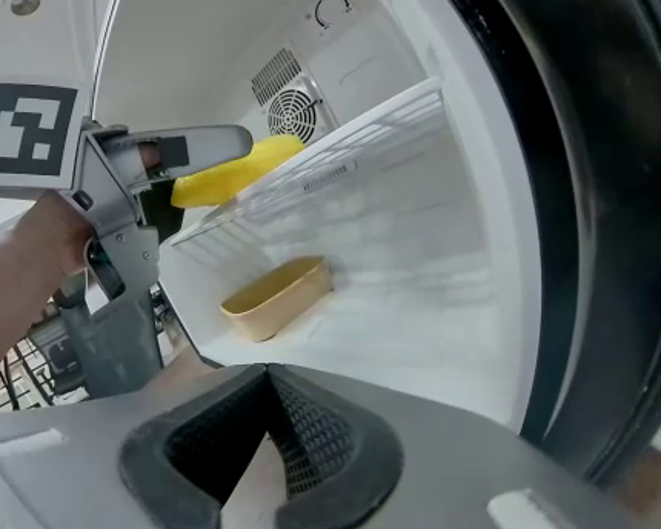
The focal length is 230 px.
(1) What distance separates point (415, 222) from the camera? A rough figure will do. Say it as you would aloud.
Solution: twelve inches
(2) Between point (345, 128) and point (414, 385), how much farther out is the latter? A rough figure will do. Say it as you would aloud.
Solution: two inches
(3) the depth at point (243, 69)? A rough figure will do. Say it as you would aloud.
Solution: eleven inches
(4) What's the depth of point (116, 165) in this frame? A rough figure will do. Say it as you would aloud.
Solution: four inches
